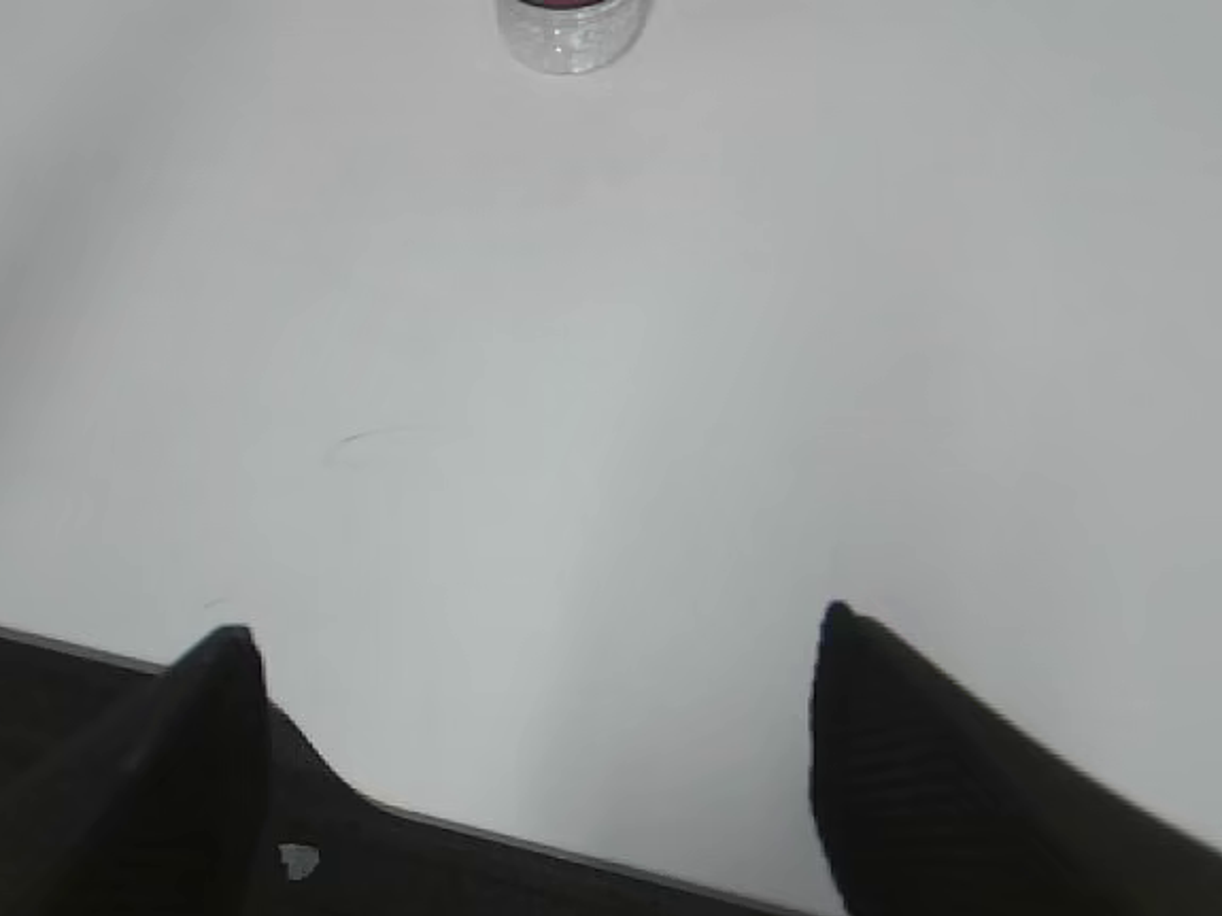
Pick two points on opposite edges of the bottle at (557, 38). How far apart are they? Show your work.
Physical size ≈ 5.9 cm
Endpoints: (504, 38), (636, 38)
Size in pixels = 636 − 504 = 132 px
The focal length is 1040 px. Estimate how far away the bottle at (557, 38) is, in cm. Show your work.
Depth = focal length × physical size ÷ size in pixels = 1040 × 5.9 ÷ 132 = 46.5 cm
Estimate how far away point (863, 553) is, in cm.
35.1
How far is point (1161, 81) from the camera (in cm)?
44.9
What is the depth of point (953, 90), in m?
0.45
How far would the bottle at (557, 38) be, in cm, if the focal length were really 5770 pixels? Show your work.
Depth = focal length × physical size ÷ size in pixels = 5770 × 5.9 ÷ 132 = 257.9 cm
